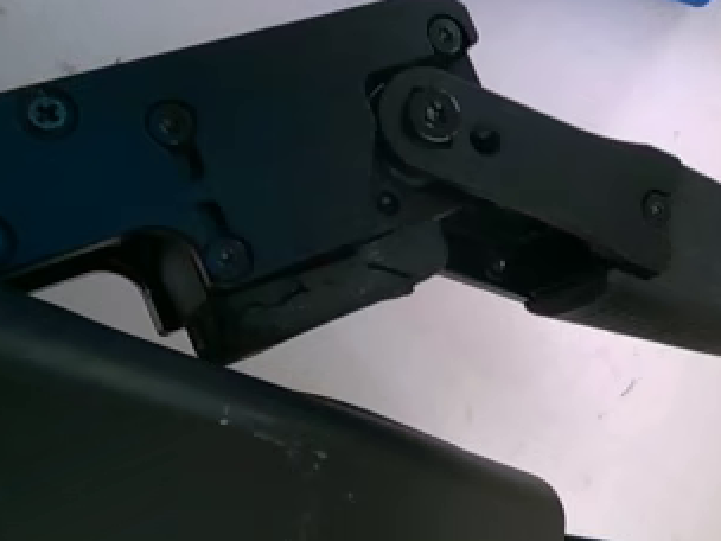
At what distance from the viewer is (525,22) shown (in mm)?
270

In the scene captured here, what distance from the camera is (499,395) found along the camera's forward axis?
30.3 centimetres

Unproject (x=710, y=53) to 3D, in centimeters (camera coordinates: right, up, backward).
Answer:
(13.3, 8.3, -33.9)

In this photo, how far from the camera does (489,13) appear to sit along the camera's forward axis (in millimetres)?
259

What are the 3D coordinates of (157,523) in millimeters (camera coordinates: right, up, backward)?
(-13, -17, -65)

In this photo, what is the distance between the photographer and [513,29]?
0.878 feet

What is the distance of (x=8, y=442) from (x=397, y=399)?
0.216 metres

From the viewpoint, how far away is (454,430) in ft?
0.954

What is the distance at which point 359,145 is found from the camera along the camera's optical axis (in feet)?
0.275

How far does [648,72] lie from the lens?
316 mm

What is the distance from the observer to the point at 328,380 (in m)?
0.251

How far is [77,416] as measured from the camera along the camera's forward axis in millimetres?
62

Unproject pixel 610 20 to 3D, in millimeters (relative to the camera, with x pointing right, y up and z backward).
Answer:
(82, 82, -296)
